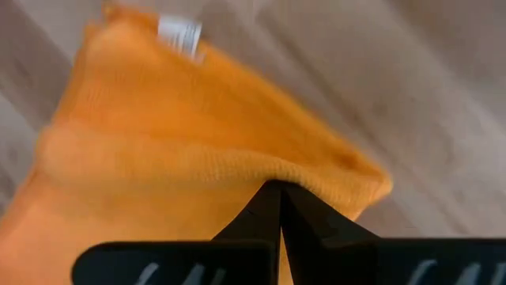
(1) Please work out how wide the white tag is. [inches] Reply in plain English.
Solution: Just about 0.8 inches.
